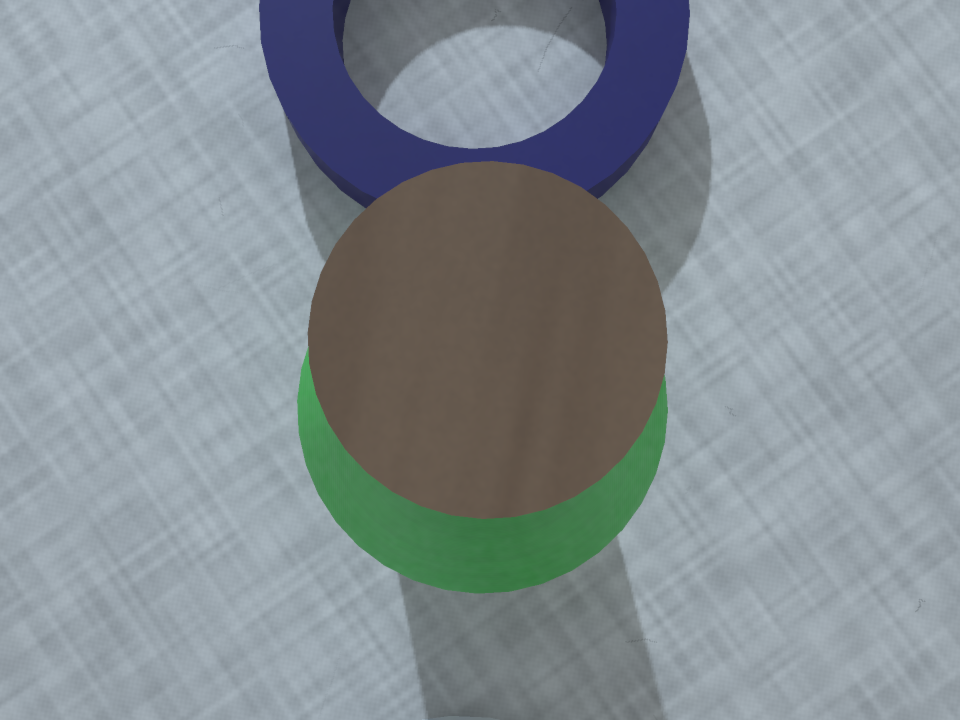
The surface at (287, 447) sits 12.9 in from the camera.
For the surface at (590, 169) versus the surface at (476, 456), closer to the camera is the surface at (476, 456).
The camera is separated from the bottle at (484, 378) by 3.9 in.
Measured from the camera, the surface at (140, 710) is 12.6 in away.
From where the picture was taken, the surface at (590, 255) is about 3.9 in away.
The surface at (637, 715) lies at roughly 12.6 in from the camera.
